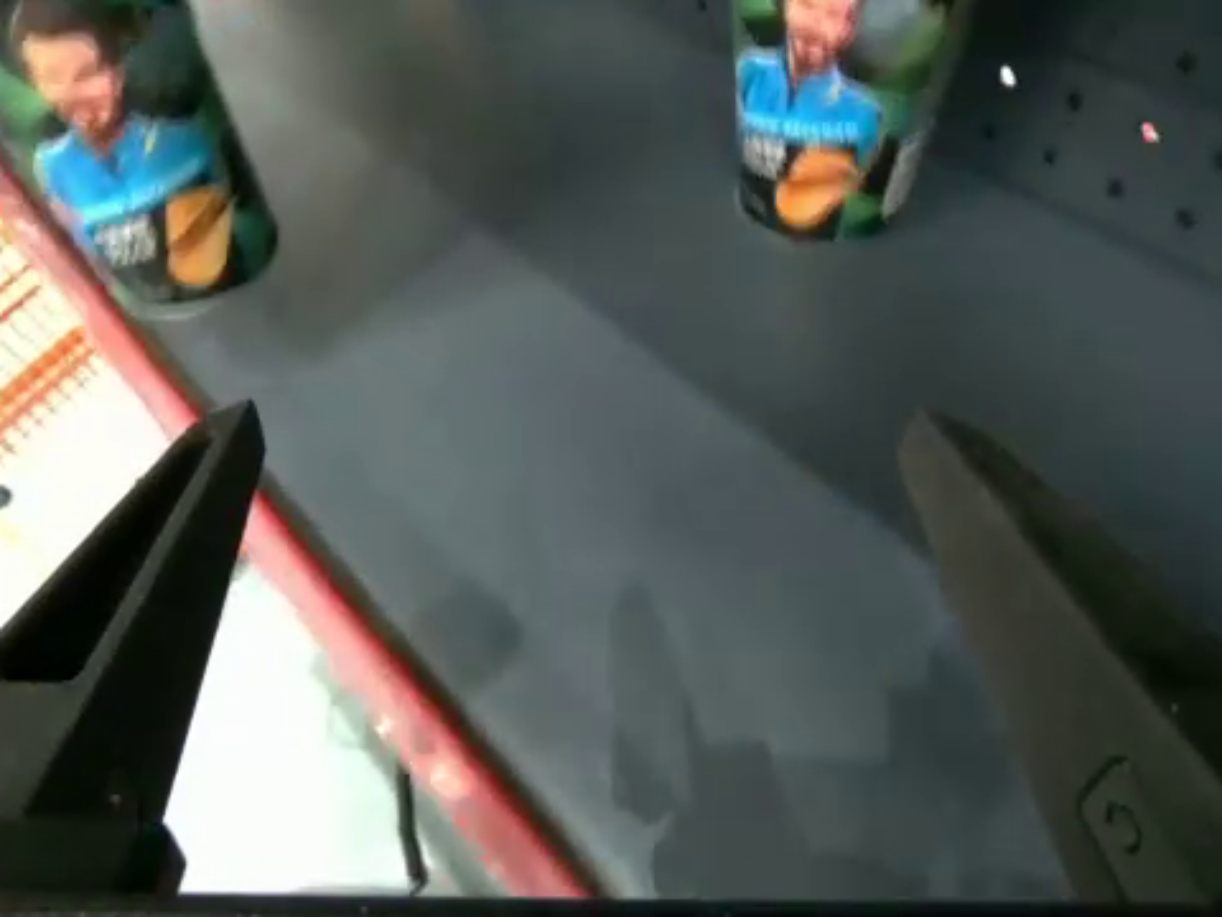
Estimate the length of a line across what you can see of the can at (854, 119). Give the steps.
Actual size ≈ 6.8 cm
Edges: (739, 119), (933, 119)
Size in pixels = 933 − 739 = 194 px
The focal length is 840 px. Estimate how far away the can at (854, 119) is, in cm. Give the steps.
Distance from the camera = focal length × actual size / size in pixels = 840 × 6.8 / 194 = 29.4 cm
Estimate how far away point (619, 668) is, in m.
0.275
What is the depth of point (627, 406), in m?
0.327
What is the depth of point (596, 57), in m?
0.447
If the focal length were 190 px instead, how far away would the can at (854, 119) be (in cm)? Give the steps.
Distance from the camera = focal length × actual size / size in pixels = 190 × 6.8 / 194 = 6.7 cm
